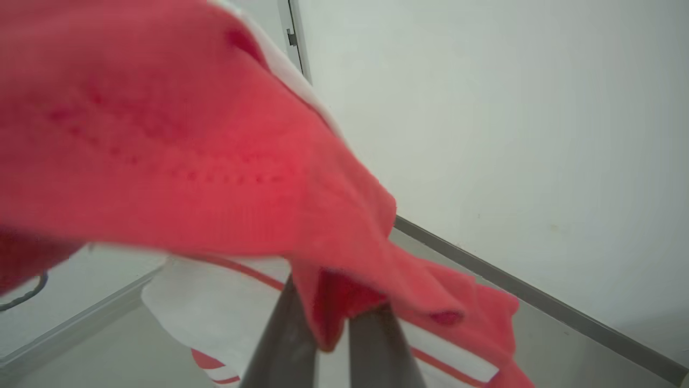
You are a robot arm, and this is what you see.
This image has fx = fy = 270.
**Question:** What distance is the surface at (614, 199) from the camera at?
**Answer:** Approx. 13.1 inches.

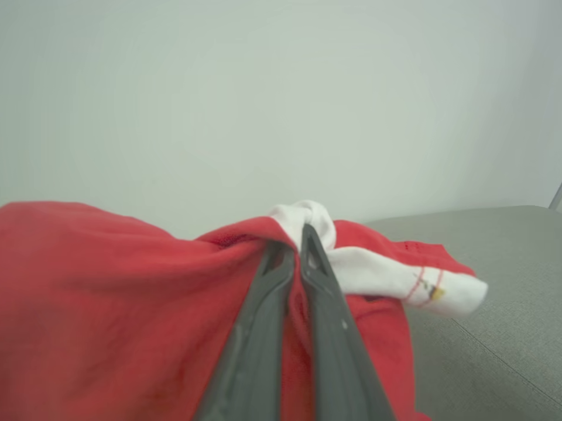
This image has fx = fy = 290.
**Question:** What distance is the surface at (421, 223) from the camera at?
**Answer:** Approx. 26.9 inches.

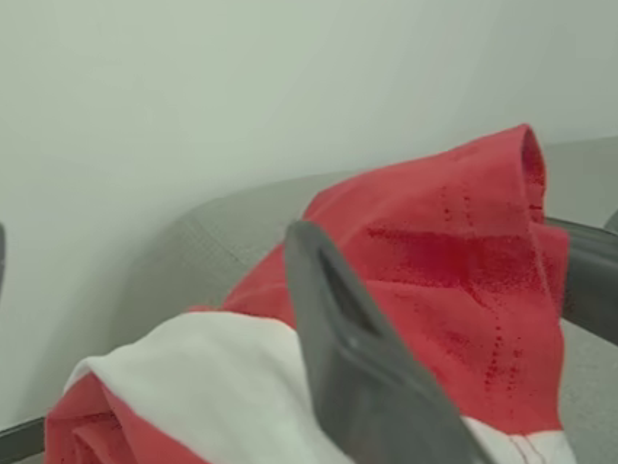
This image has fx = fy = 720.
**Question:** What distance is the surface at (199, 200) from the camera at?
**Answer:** Approx. 29.3 inches.

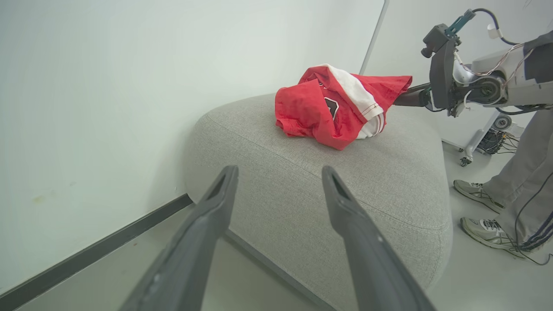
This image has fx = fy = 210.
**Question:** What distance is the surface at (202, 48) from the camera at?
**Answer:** Approx. 17.4 inches.

